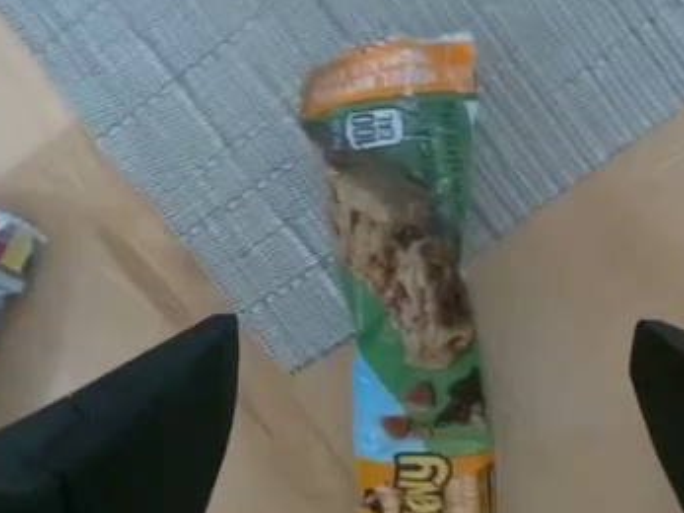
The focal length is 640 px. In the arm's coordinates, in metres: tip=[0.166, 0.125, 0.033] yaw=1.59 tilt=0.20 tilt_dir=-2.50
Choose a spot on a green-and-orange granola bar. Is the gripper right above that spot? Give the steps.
Green-and-orange granola bar: pixel (405, 283)
Spot straight below the gripper: (445, 317)
Error right in the picture ~ -0.008 m
Error up in the picture ~ 0.007 m
Picture right, in the arm's axes = (cos(yaw), sin(yaw)) = (cos(1.59), sin(1.59)) = (-0.019, 1.000)
Picture up, in the arm's axes = (-sin(yaw), cos(yaw)) = (-1.000, -0.019)
Move = error right * picture right + error up * picture up = -0.008 * (-0.019, 1.000) + 0.007 * (-1.000, -0.019) = (-0.007, -0.008) m
Goal = tip + move = (0.166, 0.125) + (-0.007, -0.008) = (0.159, 0.117) m
Distance to move = sqrt((-0.007)**2 + (-0.008)**2) = 0.011 m
Lined up (within 0.02 m)? 0.011 < 0.02, so yes
